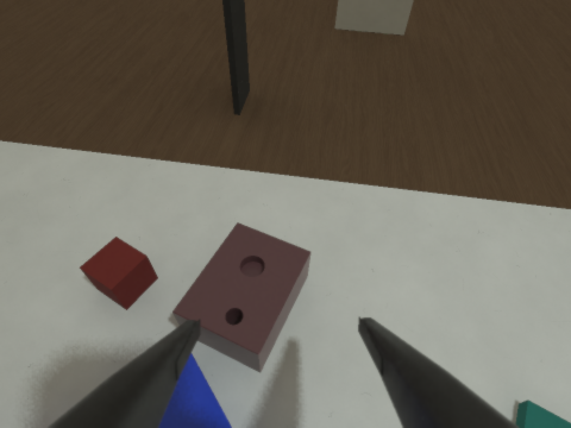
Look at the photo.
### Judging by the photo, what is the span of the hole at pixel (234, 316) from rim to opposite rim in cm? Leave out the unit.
1.0

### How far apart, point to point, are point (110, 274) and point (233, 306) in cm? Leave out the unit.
8.2

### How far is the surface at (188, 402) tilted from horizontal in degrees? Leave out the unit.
0

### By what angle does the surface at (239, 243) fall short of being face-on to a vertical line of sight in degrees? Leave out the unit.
0

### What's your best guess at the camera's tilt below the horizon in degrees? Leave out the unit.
50

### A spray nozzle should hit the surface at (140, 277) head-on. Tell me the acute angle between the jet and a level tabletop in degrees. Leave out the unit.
0

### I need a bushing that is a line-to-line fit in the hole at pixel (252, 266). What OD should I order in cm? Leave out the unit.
1.6

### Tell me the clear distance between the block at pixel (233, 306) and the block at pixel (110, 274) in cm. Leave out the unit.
4.0

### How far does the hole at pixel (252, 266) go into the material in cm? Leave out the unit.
0.7

